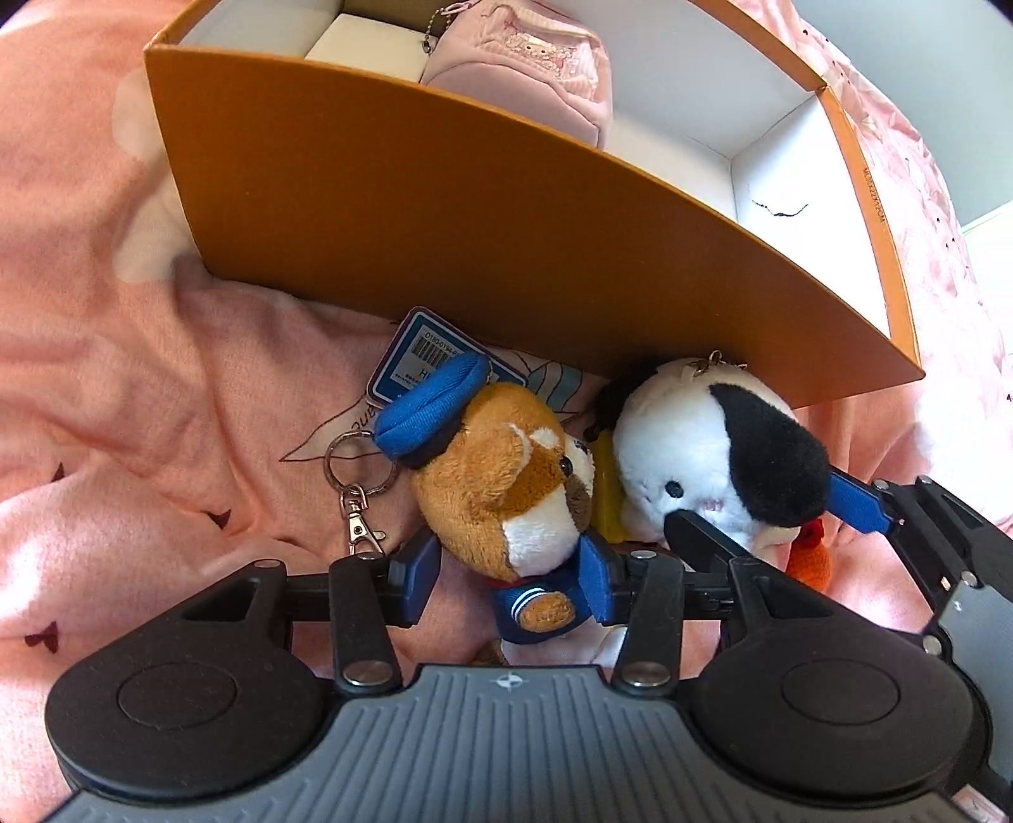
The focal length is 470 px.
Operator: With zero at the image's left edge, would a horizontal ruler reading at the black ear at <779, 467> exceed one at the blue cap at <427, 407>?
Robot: Yes
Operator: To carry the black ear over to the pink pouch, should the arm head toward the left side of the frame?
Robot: Yes
